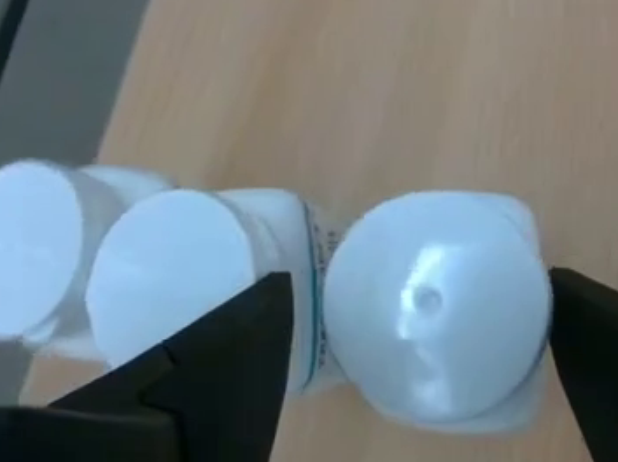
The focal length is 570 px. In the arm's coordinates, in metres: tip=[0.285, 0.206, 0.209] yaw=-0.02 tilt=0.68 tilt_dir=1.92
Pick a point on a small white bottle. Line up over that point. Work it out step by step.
Small white bottle: at (429, 315)
Where the gripper would land: (416, 297)
Offset right in the picture ~ 0.005 m
Offset up in the picture ~ -0.005 m
Picture right, in the arm's axes = (cos(yaw), sin(yaw)) = (cos(-0.02), sin(-0.02)) = (1.000, -0.020)
Picture up, in the arm's axes = (-sin(yaw), cos(yaw)) = (0.020, 1.000)
Move = offset right * picture right + offset up * picture up = 0.005 * (1.000, -0.020) + (-0.005) * (0.020, 1.000) = (0.005, -0.005) m
New position = tip + move = (0.285, 0.206) + (0.005, -0.005) = (0.290, 0.201) m
Distance to move = sqrt(0.005**2 + (-0.005)**2) = 0.007 m
Lined up before the move (within 0.02 m)? 0.007 < 0.02, so yes
